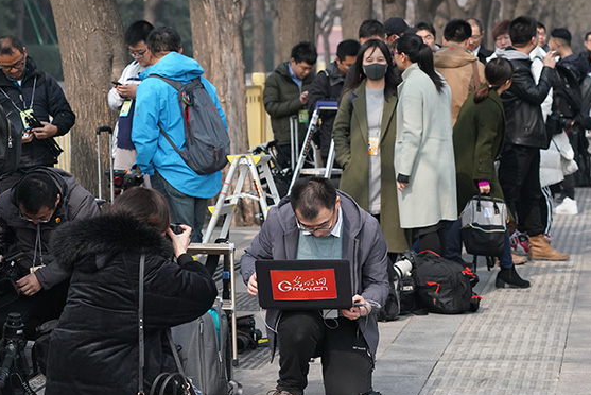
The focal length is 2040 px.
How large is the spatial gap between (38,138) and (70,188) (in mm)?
2471

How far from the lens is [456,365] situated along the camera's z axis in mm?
11887

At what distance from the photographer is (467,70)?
17.4 meters

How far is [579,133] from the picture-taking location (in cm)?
2754

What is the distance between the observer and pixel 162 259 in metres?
8.44

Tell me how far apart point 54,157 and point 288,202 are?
459 centimetres

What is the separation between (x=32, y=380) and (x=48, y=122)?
320 cm

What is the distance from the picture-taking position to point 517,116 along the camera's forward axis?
17112mm

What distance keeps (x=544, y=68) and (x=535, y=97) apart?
472 millimetres

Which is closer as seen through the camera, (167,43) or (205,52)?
(167,43)

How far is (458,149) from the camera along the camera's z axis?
16.0m

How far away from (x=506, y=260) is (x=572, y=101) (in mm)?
5356

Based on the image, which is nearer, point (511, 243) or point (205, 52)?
point (511, 243)

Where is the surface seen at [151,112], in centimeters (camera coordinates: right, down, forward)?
(-96, -57, 1366)

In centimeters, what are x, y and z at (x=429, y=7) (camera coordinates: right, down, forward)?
(286, -405, 4378)

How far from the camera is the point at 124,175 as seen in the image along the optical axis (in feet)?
48.8

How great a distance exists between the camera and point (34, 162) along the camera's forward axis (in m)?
14.2

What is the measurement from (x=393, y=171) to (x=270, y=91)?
21.2ft

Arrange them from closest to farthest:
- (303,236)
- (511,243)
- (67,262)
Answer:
(67,262) < (303,236) < (511,243)

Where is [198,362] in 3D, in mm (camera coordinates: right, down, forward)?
(-488, 834, 10320)

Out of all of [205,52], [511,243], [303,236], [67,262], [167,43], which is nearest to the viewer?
[67,262]

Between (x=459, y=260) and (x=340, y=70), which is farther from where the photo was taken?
(x=340, y=70)

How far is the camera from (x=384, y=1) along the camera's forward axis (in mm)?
40601
